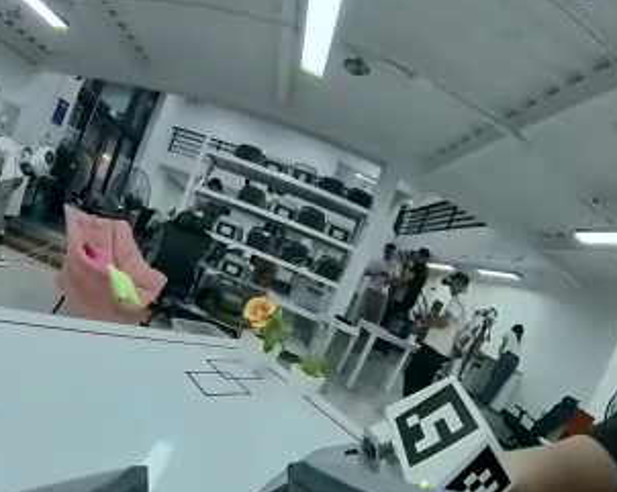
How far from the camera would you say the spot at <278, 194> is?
Around 13.0 feet.
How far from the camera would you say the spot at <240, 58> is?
Around 10.6 feet.
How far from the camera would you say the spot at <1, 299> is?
Around 5.3 feet.
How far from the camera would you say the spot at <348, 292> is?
Around 12.5 feet.
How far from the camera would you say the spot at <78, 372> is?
Around 0.9 feet.
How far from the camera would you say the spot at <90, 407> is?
Around 0.8 feet.
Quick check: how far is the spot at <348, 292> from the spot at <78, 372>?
The distance is about 11.9 feet.
